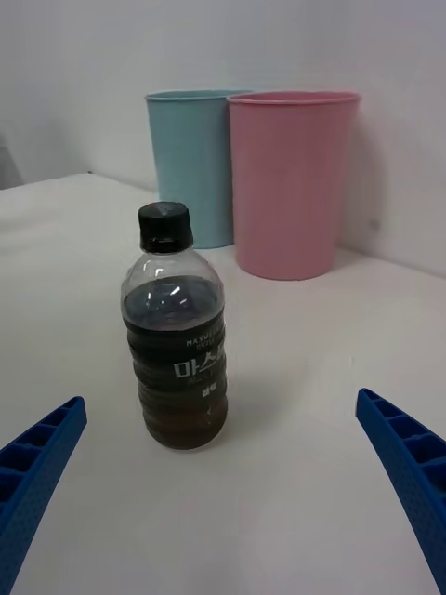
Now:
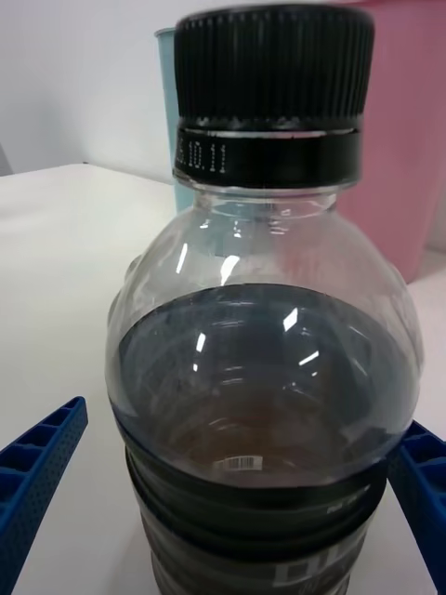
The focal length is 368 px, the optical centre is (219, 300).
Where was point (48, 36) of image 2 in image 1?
[56, 66]
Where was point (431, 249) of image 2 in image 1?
[352, 246]
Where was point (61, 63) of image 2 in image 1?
[67, 88]
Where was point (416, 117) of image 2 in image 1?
[311, 165]
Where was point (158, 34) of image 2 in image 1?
[147, 99]
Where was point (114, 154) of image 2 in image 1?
[114, 166]
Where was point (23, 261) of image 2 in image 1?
[52, 260]
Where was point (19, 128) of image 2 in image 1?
[28, 139]
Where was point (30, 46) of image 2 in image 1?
[39, 71]
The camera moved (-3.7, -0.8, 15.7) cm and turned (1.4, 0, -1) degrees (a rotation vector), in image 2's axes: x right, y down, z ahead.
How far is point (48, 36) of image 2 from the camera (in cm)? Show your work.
In image 1: (56, 66)
Lens distortion: too large to triangulate
Depth by eye: about 82.9 cm
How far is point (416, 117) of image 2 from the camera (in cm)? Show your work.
In image 1: (311, 165)
Lens distortion: small
Without the rotation = (311, 165) rotated by (-1.4, 0, 1) degrees = (312, 177)
Shift in x = 312 - 416 = -104 px
Pixels from centre = 312 - 219 = 93 px
Depth = (focal length * move right - pixels from centre * move ahead) / shift = (368 * (-3.7) - 93 * 15.7) / (-104) = (-1361.6 - 1460.1) / (-104) = -2821.7 / (-104) = 27.1 cm
